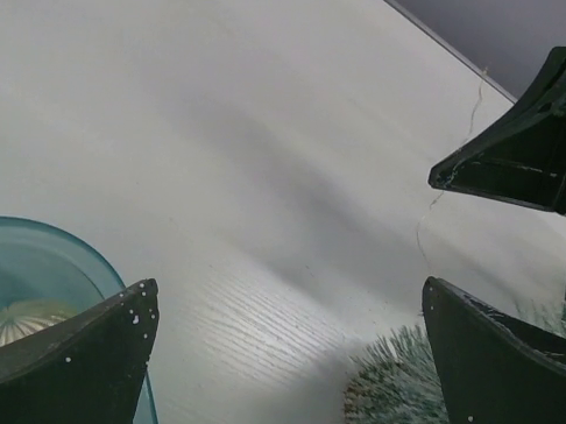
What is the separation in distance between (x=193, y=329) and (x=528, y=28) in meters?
0.63

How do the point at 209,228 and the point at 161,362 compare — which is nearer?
the point at 161,362

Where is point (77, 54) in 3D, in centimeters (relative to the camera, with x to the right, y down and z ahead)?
(-18.7, -14.4, 42.5)

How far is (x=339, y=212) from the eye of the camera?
0.47m

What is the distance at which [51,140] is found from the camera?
38.4 cm

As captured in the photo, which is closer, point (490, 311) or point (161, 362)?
point (490, 311)

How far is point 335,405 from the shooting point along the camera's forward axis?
0.38 m

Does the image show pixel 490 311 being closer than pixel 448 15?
Yes

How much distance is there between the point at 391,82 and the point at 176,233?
346 mm

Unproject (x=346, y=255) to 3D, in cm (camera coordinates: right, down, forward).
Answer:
(6.3, 4.3, 44.7)

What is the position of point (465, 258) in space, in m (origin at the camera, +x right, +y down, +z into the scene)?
(0.207, 0.052, 0.508)

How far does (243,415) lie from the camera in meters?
0.35

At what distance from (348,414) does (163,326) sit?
0.17 metres

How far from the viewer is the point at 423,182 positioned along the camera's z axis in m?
0.53

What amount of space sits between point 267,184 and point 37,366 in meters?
0.37

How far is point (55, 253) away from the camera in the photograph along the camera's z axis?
277 mm

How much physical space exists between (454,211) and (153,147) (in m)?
0.34

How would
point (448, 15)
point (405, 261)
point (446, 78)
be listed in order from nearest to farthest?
point (405, 261) < point (446, 78) < point (448, 15)

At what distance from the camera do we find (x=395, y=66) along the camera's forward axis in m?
0.59

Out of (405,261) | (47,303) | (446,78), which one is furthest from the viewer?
(446,78)

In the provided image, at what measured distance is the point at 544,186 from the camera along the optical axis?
0.962 ft

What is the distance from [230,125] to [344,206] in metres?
0.14

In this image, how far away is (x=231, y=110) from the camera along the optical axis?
46.4 centimetres
